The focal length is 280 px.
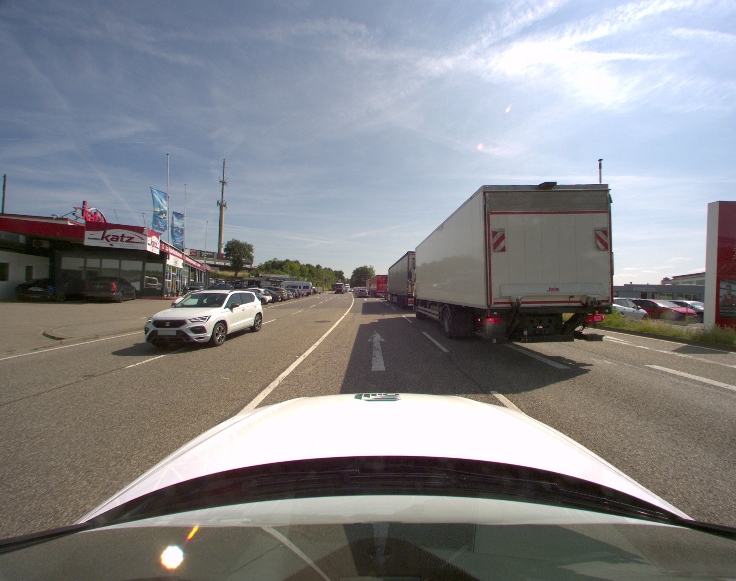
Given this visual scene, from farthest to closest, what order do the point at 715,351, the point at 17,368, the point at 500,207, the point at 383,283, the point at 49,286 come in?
the point at 383,283
the point at 49,286
the point at 715,351
the point at 17,368
the point at 500,207

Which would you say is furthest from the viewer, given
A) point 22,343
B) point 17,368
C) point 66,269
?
point 66,269

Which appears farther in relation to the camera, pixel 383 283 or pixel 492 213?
pixel 383 283

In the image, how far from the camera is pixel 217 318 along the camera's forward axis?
319 inches

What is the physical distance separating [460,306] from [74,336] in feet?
40.2

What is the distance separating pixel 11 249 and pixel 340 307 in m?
22.5

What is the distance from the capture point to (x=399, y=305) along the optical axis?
945 inches

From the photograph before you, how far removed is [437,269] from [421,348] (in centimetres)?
332

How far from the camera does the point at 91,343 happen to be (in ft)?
26.7

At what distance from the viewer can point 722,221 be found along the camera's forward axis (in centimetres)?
851

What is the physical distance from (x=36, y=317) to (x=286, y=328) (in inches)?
434

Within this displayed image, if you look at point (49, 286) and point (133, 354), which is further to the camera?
point (49, 286)

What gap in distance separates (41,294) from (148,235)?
644 centimetres

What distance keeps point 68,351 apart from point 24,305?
12.8 meters

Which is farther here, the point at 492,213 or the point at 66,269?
the point at 66,269

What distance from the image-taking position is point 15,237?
18568 millimetres

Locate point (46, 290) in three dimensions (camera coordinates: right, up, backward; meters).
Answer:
(-20.14, -0.10, -16.96)

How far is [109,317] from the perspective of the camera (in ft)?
43.7

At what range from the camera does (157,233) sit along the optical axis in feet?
72.7

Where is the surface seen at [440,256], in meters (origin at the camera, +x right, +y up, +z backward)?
(2.21, 1.03, -9.02)

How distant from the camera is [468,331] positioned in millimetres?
8187

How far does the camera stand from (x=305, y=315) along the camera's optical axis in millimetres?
16673

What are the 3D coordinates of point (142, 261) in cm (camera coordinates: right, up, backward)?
(-1879, 220, -2248)
